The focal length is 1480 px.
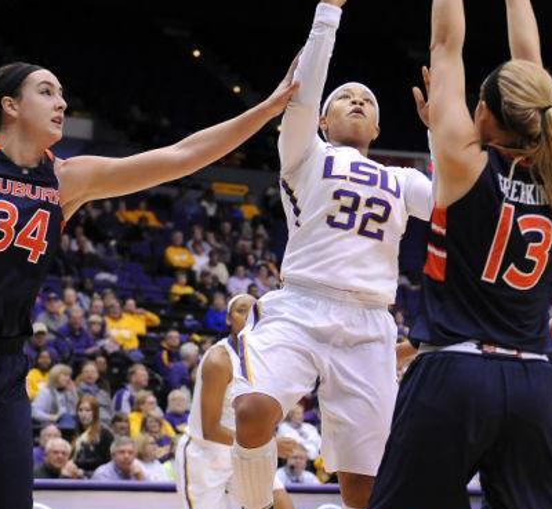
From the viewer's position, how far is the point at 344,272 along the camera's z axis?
5.69m

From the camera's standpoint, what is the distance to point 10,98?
5062 millimetres

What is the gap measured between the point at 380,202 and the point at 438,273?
4.57 ft

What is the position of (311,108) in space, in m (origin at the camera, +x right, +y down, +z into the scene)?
(0.13, -0.54, 5.52)

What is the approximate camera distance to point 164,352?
1568 cm

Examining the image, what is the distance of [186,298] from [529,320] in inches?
566

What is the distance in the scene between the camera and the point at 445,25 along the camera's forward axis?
4.38 metres

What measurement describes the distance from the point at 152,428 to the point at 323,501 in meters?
1.76

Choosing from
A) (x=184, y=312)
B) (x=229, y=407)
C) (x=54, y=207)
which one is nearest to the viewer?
(x=54, y=207)

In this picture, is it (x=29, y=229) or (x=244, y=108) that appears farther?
(x=244, y=108)

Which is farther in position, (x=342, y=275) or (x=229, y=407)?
(x=229, y=407)

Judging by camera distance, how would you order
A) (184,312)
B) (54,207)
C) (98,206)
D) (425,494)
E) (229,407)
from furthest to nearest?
(98,206), (184,312), (229,407), (54,207), (425,494)

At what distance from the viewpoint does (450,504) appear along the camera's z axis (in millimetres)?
4204

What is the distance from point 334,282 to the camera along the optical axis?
5.68 metres

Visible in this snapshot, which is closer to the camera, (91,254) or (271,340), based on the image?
(271,340)

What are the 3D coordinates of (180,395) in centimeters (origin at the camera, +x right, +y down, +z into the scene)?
(-90, 132, 1386)

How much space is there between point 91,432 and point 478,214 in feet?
26.7

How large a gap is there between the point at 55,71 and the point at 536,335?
78.7ft

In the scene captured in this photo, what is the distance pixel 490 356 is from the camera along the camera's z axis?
4.30 m

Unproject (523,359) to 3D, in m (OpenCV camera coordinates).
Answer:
(0.73, 0.31, 4.35)

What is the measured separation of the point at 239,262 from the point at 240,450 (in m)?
14.5

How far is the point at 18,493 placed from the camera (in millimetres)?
4855

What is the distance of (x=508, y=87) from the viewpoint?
4403 millimetres
